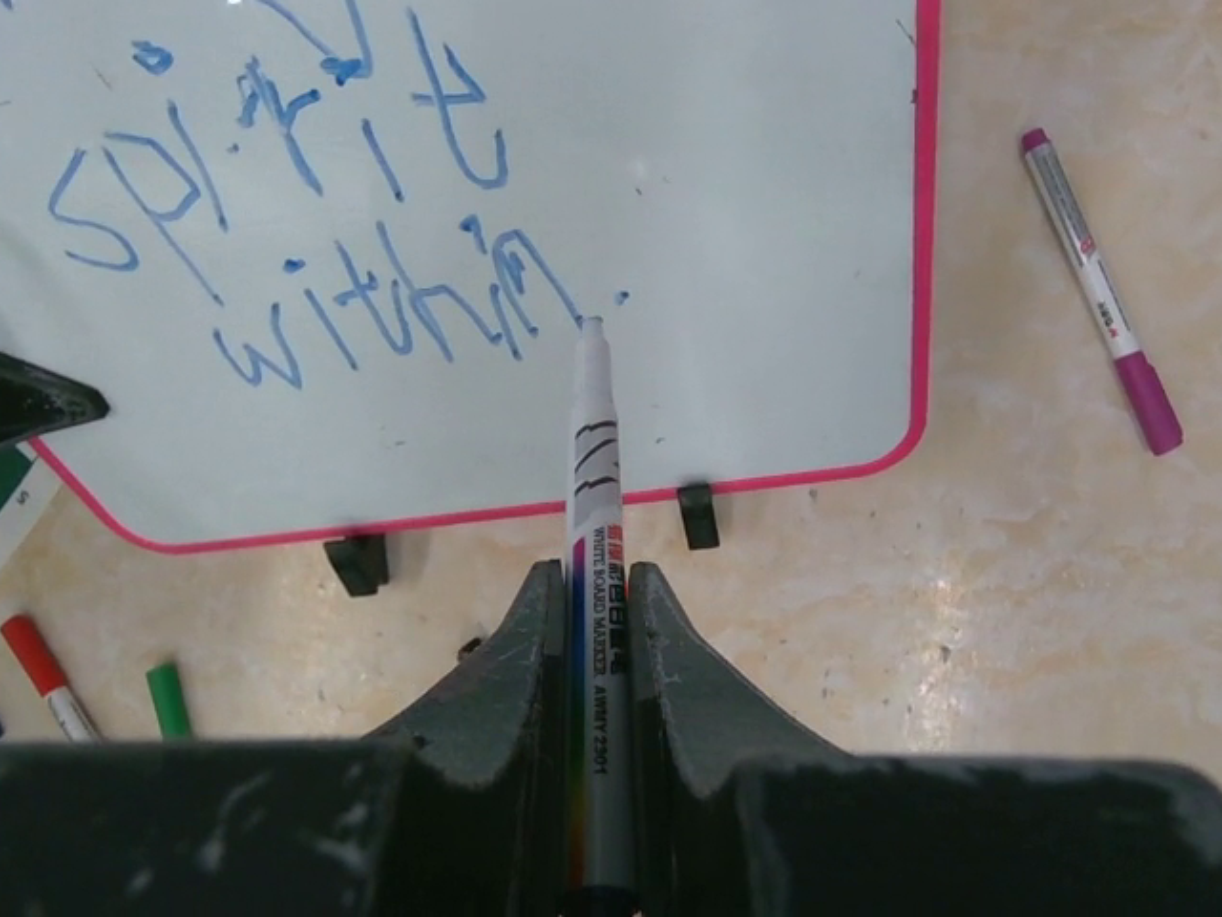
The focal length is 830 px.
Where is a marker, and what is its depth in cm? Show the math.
Location: (1142, 386)
Edge pixels: (1032, 130), (1169, 449)
Span in pixels = √((1169 − 1032)² + (449 − 130)²) = 347 px
Real span ≈ 13.8 cm
Distance = focal length × real span ÷ span in pixels = 830 × 13.8 ÷ 347 = 33.0 cm
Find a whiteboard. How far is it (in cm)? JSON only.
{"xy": [281, 211], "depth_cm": 25.1}
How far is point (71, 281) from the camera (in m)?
0.275
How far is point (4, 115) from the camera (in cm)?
23.4
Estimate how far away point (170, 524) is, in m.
0.357
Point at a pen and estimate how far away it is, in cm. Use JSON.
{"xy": [18, 629], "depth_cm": 39.5}
